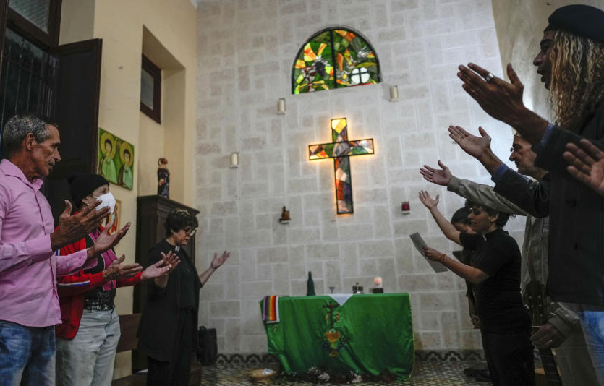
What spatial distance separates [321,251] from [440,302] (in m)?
1.57

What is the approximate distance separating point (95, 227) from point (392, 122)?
185 inches

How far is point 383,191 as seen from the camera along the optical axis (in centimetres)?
567

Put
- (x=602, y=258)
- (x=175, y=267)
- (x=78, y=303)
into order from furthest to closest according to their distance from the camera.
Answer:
1. (x=175, y=267)
2. (x=78, y=303)
3. (x=602, y=258)

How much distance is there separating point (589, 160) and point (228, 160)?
547 cm

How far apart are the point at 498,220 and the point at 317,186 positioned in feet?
11.3

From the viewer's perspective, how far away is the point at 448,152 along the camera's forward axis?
5.58m

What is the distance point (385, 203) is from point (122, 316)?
344 cm

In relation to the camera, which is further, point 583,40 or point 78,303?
point 78,303

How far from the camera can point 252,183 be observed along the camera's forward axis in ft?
19.9

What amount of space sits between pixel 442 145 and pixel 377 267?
178 centimetres

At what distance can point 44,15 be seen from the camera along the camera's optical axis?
4309 mm

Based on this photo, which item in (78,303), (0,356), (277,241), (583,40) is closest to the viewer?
(583,40)

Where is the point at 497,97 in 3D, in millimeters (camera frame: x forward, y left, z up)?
(1162, -520, 255)

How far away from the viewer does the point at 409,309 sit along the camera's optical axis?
401cm

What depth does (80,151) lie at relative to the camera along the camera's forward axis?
3641 millimetres

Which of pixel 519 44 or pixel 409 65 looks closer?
pixel 519 44

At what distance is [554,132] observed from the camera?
1108 mm

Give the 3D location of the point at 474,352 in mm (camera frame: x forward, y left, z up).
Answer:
(4967, -1970, -1818)

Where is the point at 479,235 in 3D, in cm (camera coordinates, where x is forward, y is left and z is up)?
(277, -113, -27)

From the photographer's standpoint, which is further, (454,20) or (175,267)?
(454,20)

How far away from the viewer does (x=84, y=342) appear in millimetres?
2271

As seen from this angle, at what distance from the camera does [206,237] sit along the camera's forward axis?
6.03 m
